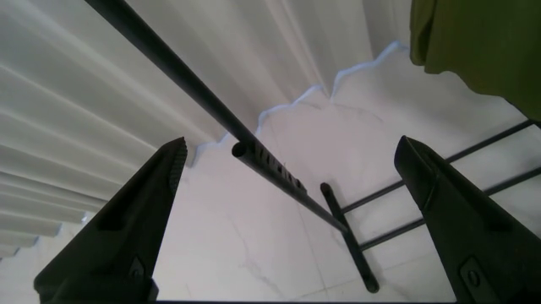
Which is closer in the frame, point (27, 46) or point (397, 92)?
point (27, 46)

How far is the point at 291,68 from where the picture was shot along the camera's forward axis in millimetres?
1183

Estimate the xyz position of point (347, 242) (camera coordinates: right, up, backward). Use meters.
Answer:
(0.274, -0.315, -0.964)

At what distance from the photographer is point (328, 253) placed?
1007mm

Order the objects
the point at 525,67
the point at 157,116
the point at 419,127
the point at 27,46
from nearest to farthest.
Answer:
the point at 525,67 < the point at 27,46 < the point at 419,127 < the point at 157,116

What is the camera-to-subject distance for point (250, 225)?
118.9cm

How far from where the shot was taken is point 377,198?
3.331 ft

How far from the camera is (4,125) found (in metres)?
0.964

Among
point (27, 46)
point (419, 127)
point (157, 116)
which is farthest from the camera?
point (157, 116)

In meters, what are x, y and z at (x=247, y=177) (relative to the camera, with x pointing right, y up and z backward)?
(-0.105, -0.115, -1.300)

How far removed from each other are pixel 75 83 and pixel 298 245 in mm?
1005

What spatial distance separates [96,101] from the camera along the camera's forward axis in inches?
39.99

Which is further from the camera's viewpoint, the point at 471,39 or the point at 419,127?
the point at 419,127

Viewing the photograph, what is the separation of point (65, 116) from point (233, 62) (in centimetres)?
66.9

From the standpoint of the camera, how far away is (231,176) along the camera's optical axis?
134.4 centimetres

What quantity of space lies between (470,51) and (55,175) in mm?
1585

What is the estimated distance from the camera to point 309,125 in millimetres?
1275

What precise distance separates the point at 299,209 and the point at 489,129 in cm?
74.0

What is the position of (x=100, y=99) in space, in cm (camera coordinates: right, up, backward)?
(-64.1, 20.7, -102.5)

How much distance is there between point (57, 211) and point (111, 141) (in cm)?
71.5

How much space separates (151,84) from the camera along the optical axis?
1.044m

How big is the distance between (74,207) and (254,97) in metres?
1.167
